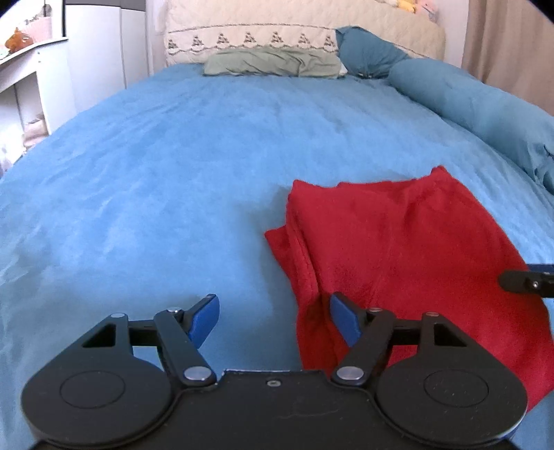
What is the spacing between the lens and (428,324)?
0.262ft

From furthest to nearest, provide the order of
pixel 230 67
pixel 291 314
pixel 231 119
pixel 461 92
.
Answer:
pixel 230 67, pixel 461 92, pixel 231 119, pixel 291 314

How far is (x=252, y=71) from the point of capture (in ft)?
3.13

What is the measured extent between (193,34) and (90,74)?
0.72 meters

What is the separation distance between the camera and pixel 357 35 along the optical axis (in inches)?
42.96

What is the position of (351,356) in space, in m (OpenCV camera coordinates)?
(0.022, 0.034, 0.067)

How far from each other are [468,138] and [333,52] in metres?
1.10

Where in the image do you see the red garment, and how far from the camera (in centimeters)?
[409,256], 16.7 centimeters

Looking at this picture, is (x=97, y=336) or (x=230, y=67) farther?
(x=230, y=67)

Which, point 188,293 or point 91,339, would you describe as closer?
point 91,339

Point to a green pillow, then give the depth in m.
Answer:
(274, 62), 0.950 m

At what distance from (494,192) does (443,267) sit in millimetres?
316

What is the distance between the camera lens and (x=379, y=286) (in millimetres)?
150

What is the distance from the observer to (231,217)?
22.5cm

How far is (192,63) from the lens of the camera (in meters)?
1.16

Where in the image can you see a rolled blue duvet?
(485, 107)

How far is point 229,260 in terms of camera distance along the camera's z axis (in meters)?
0.19

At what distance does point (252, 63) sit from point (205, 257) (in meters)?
1.09

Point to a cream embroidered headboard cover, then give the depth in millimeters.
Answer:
[249,36], 1134 millimeters

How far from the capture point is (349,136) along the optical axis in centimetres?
40.1

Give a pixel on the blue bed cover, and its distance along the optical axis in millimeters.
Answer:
(166, 180), 266 millimeters

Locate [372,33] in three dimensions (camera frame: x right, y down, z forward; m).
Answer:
(0.593, -1.262, 1.115)
